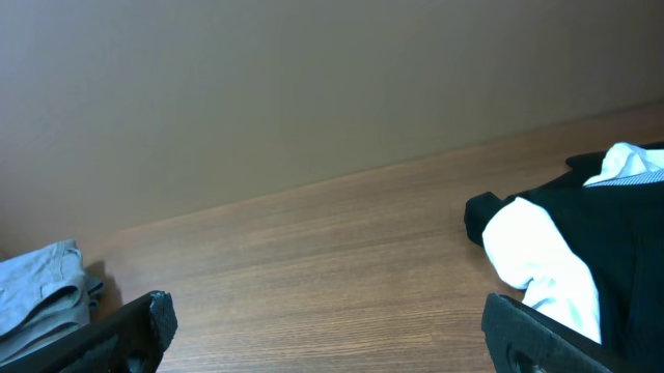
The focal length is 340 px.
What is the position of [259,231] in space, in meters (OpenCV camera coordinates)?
(-0.113, 0.076, 0.553)

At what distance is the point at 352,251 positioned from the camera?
0.430m

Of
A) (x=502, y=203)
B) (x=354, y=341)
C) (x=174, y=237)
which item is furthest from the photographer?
(x=174, y=237)

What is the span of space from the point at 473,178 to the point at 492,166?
1.59 inches

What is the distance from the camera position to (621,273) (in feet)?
0.897

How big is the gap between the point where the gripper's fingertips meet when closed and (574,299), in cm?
23.7

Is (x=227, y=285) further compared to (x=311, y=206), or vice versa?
(x=311, y=206)

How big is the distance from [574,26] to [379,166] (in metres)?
0.355

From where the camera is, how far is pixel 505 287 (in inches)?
12.16

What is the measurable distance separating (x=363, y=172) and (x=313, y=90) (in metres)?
0.174

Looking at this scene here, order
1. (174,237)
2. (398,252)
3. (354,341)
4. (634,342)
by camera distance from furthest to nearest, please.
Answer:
(174,237) > (398,252) > (354,341) > (634,342)

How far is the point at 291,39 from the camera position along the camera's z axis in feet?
1.735

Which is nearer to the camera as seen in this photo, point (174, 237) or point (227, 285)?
point (227, 285)

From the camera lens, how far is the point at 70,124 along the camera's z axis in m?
0.650

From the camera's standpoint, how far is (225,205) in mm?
696

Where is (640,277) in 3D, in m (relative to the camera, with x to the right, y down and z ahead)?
(0.244, 0.072, 0.262)

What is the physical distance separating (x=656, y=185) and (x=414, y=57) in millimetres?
337

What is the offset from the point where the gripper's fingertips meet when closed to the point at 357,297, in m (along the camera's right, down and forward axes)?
(0.030, 0.084, 0.261)

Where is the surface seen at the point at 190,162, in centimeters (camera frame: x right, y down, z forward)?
(-27.4, -4.6, 66.4)

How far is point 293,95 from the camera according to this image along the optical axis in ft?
1.885

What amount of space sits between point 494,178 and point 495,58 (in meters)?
0.189

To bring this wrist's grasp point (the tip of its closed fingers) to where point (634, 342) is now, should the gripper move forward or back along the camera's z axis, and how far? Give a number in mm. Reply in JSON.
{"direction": "forward", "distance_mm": 130}

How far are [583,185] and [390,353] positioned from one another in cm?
29.5

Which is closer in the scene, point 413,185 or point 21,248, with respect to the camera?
point 413,185

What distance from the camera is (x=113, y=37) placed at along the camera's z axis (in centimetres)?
55.5

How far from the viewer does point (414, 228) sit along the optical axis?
0.432 meters

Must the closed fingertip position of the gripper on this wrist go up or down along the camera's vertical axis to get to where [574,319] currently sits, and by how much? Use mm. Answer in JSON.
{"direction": "down", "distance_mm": 60}
